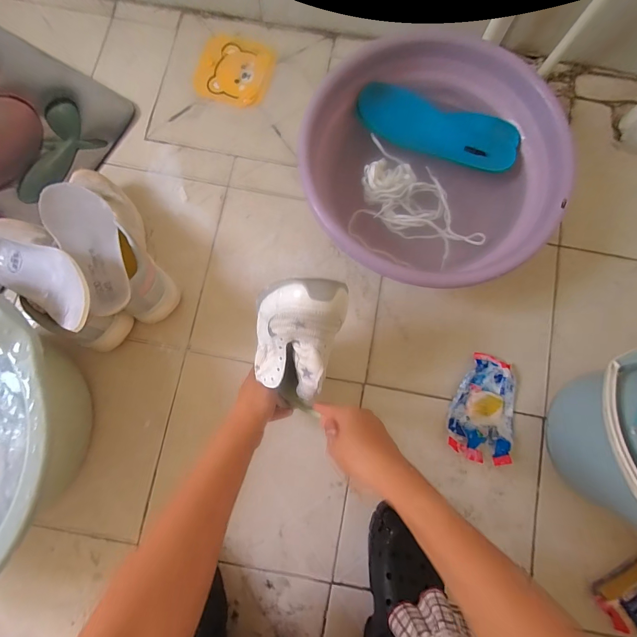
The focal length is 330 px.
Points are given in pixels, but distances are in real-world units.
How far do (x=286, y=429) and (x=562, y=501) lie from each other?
450mm

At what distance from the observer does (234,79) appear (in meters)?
0.634

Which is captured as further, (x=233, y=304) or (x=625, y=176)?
(x=625, y=176)

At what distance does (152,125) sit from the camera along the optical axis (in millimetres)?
611

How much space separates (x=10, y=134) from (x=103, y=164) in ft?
0.556

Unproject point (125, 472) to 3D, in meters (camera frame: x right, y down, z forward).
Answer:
(-0.303, 0.241, 0.523)

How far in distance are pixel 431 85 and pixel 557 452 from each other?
0.640m

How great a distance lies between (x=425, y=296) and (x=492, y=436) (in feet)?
0.817

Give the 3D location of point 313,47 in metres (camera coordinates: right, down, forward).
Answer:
(-0.010, -0.519, 0.640)

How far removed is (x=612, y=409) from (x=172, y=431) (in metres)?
0.604

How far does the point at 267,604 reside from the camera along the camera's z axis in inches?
19.66

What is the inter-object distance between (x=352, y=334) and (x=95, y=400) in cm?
42.4

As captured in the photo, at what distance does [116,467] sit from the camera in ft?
1.711

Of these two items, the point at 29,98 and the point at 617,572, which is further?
the point at 29,98

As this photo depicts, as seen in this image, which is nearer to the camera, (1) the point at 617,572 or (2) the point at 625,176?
(1) the point at 617,572

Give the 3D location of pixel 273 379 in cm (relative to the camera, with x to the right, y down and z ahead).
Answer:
(-5.5, 7.5, 41.2)

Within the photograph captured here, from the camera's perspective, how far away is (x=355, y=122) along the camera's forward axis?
0.529m

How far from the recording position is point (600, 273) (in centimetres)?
57.7

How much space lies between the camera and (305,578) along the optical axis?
50.8 centimetres

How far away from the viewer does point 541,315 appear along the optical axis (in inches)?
23.19

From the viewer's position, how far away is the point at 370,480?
32.0cm
